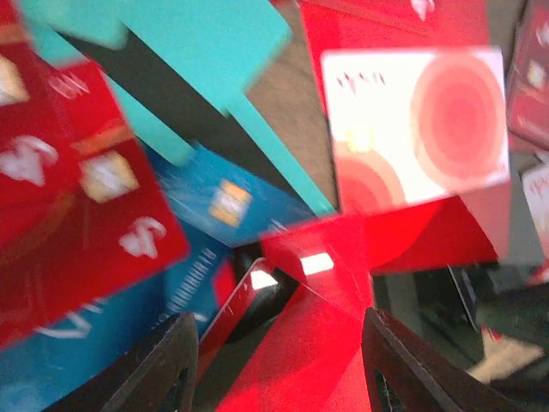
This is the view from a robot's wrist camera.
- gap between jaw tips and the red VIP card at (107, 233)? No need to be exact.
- 5 cm.
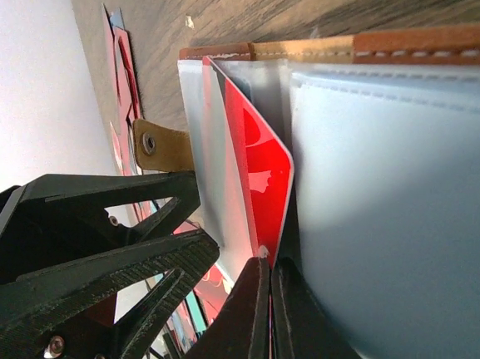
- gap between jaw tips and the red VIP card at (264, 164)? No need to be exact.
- 4 cm.
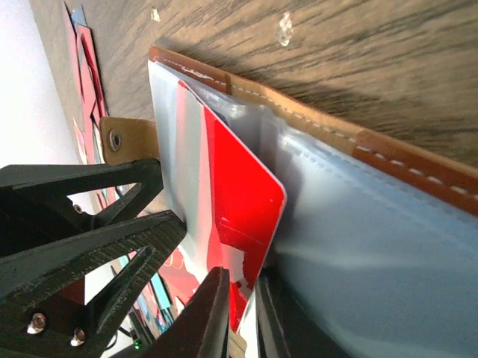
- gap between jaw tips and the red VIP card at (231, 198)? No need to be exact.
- 3 cm.
